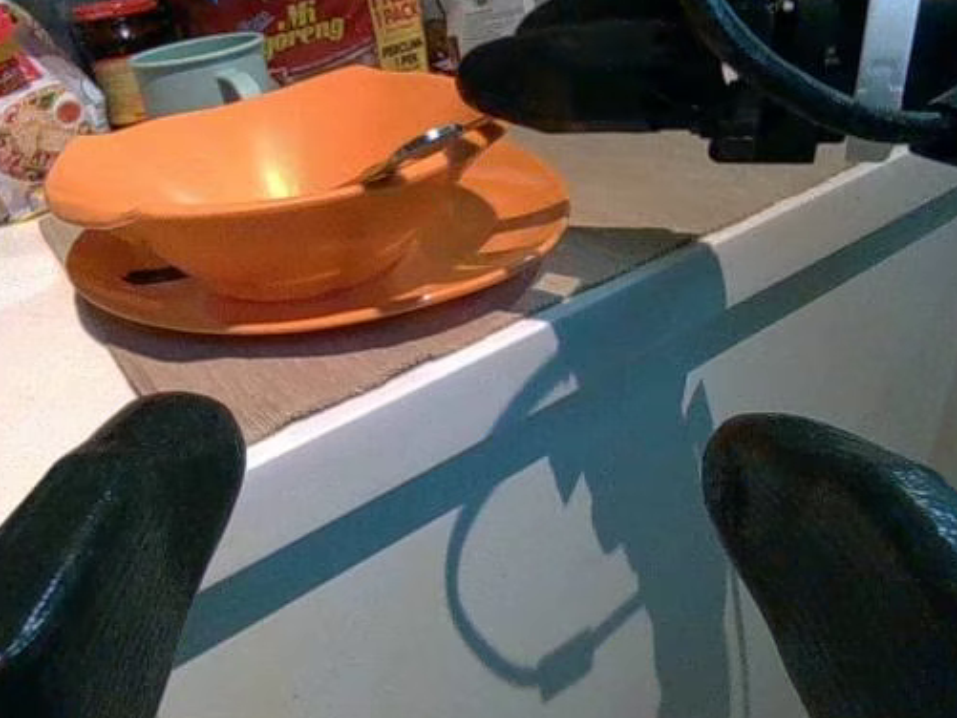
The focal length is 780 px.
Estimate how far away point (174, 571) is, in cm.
8.2
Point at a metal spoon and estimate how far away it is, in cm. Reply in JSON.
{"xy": [436, 136], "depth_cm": 23.6}
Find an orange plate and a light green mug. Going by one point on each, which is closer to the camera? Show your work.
Orange plate: at (505, 220), depth ≈ 33.6 cm
Light green mug: at (216, 69), depth ≈ 43.0 cm
Comparison: 33.6 < 43.0
Answer: orange plate
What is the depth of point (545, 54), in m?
0.211
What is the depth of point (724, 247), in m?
0.311
